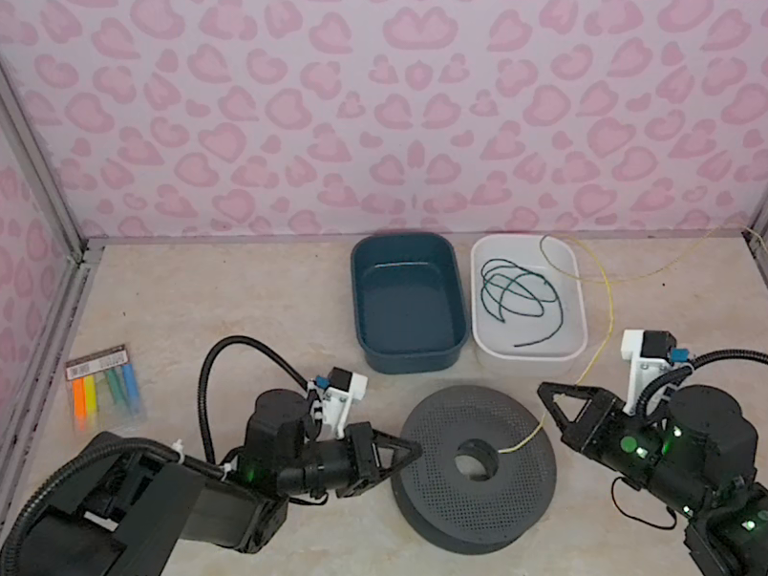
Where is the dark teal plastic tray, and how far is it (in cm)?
(407, 285), 117.4 cm
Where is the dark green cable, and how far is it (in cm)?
(480, 275), 113.3 cm
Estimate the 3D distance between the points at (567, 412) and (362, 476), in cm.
36.7
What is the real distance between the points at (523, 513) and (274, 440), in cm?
32.6
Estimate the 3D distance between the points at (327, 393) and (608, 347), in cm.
47.6
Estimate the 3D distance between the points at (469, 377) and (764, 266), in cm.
60.1
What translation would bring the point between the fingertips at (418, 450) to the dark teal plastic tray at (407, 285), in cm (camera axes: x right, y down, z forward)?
-0.3, -20.9, 29.6
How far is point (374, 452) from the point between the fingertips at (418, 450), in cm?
6.4
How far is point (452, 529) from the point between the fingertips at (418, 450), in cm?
10.0
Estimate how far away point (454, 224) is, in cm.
125.5
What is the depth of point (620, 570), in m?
0.871
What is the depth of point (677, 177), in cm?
117.7
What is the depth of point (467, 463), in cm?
94.8
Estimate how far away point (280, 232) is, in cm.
125.4
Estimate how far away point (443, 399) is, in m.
0.915
